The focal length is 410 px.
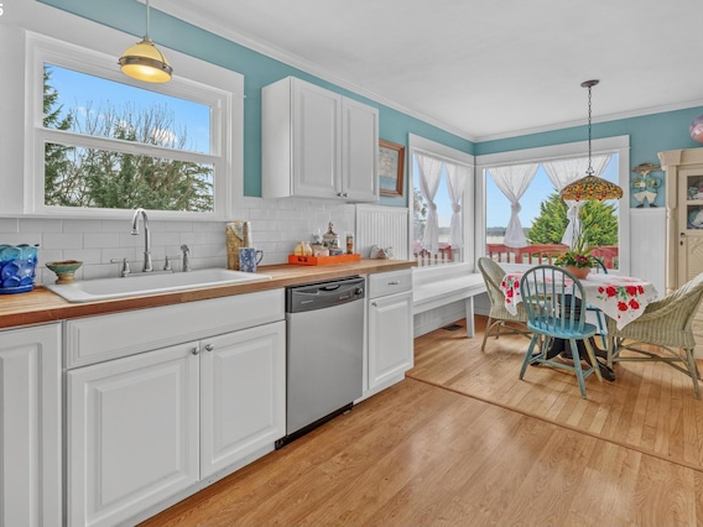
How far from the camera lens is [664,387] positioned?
3095 millimetres

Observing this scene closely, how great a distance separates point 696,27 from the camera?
2.64 m

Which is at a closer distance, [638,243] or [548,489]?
[548,489]

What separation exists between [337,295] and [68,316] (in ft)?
4.52

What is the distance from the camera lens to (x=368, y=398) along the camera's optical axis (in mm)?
2843

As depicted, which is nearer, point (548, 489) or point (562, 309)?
point (548, 489)

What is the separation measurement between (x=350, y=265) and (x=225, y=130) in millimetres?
1198

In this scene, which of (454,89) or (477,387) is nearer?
(477,387)

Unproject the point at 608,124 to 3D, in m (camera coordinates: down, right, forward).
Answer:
(-1.54, 2.84, 4.56)

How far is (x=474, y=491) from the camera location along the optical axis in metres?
1.88

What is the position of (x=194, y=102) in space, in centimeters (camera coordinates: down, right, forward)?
(-100, -97, 248)

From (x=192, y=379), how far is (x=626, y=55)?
362 centimetres

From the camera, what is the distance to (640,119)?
4361 millimetres

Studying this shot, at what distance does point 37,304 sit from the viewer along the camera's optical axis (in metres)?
1.37

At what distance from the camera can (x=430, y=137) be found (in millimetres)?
4693

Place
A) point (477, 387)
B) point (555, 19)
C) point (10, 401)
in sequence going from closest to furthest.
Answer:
point (10, 401) < point (555, 19) < point (477, 387)

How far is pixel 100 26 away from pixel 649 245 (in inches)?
200

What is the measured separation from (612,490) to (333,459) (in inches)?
51.5

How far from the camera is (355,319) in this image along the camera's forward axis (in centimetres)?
258

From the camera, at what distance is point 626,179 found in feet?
14.6

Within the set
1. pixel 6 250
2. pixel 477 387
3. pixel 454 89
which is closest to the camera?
pixel 6 250

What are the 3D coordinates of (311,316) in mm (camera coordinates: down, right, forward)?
(293, -226, 2263)

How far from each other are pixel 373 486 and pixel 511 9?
272cm
